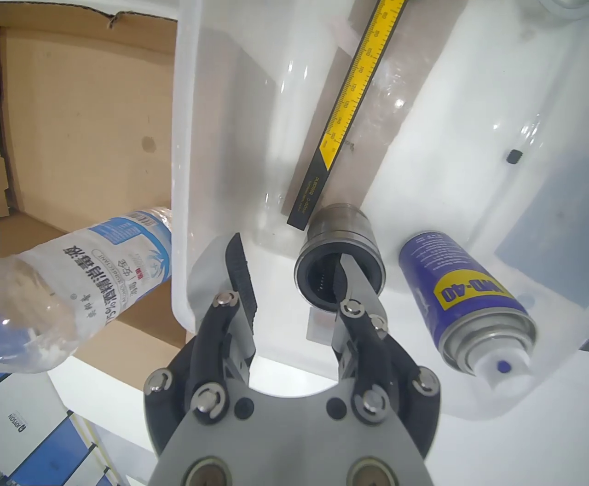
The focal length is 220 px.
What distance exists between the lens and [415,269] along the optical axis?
0.15 m

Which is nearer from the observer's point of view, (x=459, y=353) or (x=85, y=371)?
(x=459, y=353)

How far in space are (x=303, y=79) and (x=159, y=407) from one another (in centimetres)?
18.9

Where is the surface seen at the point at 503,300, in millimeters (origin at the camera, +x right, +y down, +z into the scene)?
(97, 22, 95)

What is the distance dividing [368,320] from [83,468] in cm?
602.2

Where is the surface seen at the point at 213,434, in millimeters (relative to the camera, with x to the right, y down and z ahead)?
(-20, 46, 54)

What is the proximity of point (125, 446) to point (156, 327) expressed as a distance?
14.871ft

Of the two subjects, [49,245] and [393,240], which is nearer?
[49,245]

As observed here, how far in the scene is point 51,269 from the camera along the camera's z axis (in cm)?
10.4

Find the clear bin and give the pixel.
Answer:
(183,160)

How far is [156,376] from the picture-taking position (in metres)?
0.07

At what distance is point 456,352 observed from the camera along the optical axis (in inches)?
3.99

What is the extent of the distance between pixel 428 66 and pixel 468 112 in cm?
3.9

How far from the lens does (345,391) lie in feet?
0.21

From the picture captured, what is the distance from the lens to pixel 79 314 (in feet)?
0.36

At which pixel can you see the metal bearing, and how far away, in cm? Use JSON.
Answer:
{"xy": [340, 225], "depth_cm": 13.5}

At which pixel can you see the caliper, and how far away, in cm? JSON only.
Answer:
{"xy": [356, 82], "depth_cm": 13.3}

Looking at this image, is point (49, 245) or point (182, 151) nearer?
point (182, 151)

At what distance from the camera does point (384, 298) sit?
20.2 cm

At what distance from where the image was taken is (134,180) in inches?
7.88
